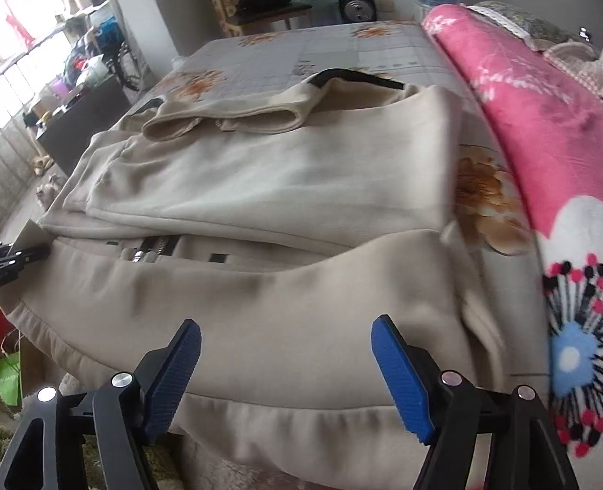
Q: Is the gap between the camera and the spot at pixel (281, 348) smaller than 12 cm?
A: No
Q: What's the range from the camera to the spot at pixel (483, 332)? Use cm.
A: 12.2 cm
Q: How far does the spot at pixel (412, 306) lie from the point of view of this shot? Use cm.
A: 13.3 cm
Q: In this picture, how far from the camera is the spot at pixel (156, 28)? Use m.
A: 1.230 m
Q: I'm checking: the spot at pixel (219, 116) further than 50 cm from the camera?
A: No
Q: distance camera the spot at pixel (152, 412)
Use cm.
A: 6.0 cm
